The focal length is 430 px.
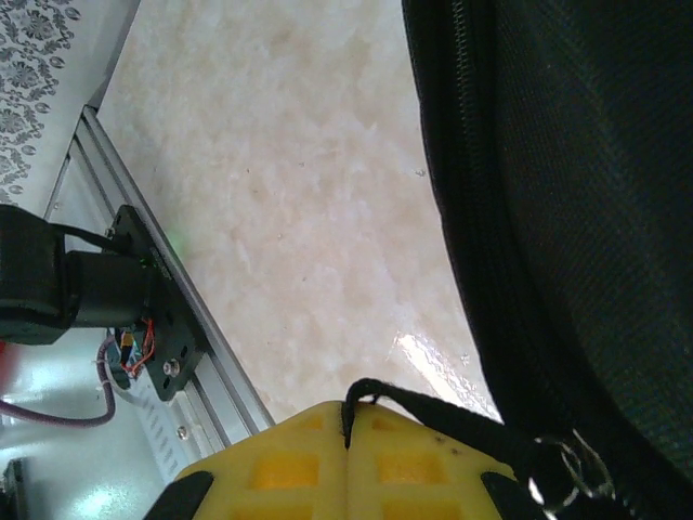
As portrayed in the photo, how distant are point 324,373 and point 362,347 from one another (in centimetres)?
3.2

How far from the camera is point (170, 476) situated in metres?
0.337

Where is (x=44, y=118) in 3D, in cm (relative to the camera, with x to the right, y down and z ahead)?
(-37.6, -18.2, 52.5)

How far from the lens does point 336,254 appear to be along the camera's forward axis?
25.0 cm

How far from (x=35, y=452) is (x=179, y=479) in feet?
2.084

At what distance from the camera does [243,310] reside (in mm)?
299

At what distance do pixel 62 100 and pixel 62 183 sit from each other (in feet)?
0.354

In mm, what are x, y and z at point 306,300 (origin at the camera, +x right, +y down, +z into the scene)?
(-24, 22, 261)

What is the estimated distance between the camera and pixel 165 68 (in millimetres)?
412

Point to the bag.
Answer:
(574, 163)

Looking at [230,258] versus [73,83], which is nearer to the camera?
[230,258]

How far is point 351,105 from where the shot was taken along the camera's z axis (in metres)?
0.254

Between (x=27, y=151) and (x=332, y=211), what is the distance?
501mm

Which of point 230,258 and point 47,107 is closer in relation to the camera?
point 230,258

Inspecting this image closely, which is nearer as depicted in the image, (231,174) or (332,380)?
(332,380)

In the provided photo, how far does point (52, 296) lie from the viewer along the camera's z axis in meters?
0.289

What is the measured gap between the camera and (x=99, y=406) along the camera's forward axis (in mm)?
433

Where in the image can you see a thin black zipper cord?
[460,416]

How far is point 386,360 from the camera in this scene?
0.725 ft
